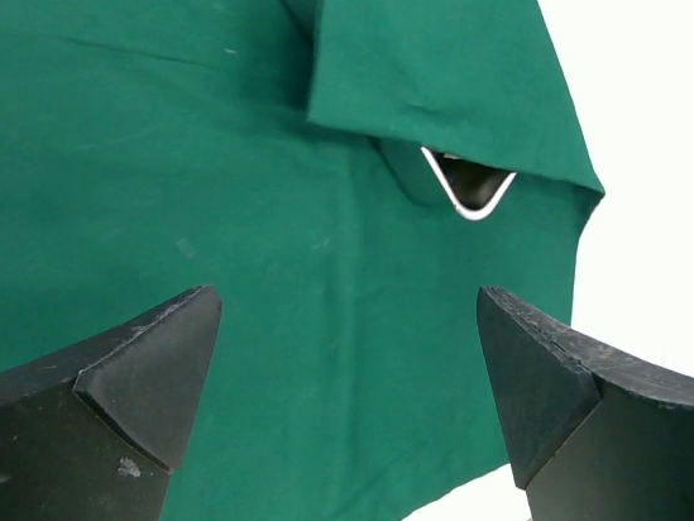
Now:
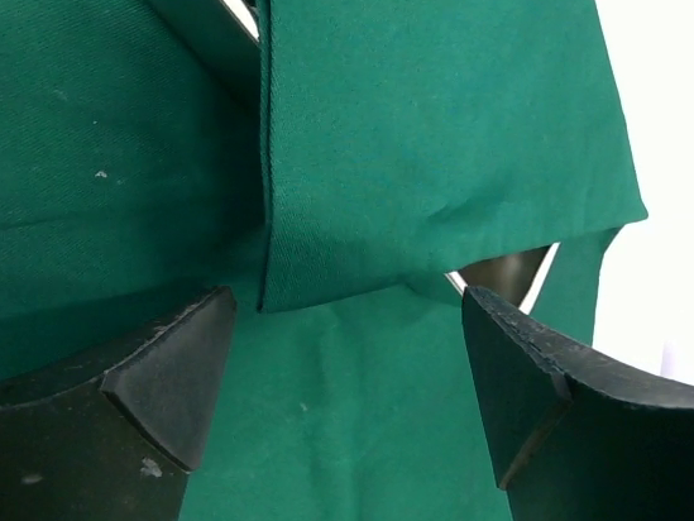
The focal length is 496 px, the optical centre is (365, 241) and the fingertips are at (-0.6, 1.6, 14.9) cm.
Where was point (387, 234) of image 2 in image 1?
[380, 99]
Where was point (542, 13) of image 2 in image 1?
[498, 14]
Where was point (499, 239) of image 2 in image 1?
[461, 143]
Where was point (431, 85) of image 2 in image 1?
[416, 31]
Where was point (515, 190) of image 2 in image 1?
[475, 117]
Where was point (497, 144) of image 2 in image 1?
[462, 82]
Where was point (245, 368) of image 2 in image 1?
[289, 196]
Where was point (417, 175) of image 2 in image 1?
[404, 78]
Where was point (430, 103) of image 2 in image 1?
[415, 40]
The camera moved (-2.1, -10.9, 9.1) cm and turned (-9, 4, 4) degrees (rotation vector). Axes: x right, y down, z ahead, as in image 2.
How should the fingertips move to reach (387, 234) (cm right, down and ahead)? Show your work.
Match in image 1: (380, 99)
Lens distortion: small
Corrected for the turn = (380, 99) rotated by (9, -4, -4) degrees = (332, 10)
Disparity in y = 10 - 234 = -224 px
Pixels from centre = 10 - 241 = -231 px
Depth = (focal length × move down - pixels from centre × move ahead) / disparity = (496 × (-10.9) - (-231) × 9.1) / (-224) = (-5406.4 - (-2102.1)) / (-224) = -3304.3 / (-224) = 14.8 cm
Right of the camera = (x - centre x) × depth / focal length = (387 - 365) × 14.8 / 496 = 0.7 cm
Down from the camera = (y - centre y) × depth / focal length = (234 - 241) × 14.8 / 496 = -0.2 cm
From the fingertips = (right, down, depth) - fingertips = (0.7, -0.2, 14.8) - (-0.6, 1.6, 14.9) = (1.3, -1.8, -0.1) cm
Between the fingers? maybe
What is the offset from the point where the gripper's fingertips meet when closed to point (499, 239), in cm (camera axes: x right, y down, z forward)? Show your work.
Match in image 1: (461, 143)
Lens distortion: small
Corrected for the turn = (461, 143) rotated by (9, -4, -4) degrees = (419, 55)
Disparity in y = 55 - 239 = -184 px
Pixels from centre = 55 - 241 = -186 px
Depth = (focal length × move down - pixels from centre × move ahead) / disparity = (496 × (-10.9) - (-186) × 9.1) / (-184) = (-5406.4 - (-1692.6)) / (-184) = -3713.8 / (-184) = 20.2 cm
Right of the camera = (x - centre x) × depth / focal length = (499 - 365) × 20.2 / 496 = 5.5 cm
Down from the camera = (y - centre y) × depth / focal length = (239 - 241) × 20.2 / 496 = -0.1 cm
From the fingertips = (right, down, depth) - fingertips = (5.5, -0.1, 20.2) - (-0.6, 1.6, 14.9) = (6.1, -1.7, 5.3) cm
Between the fingers? no
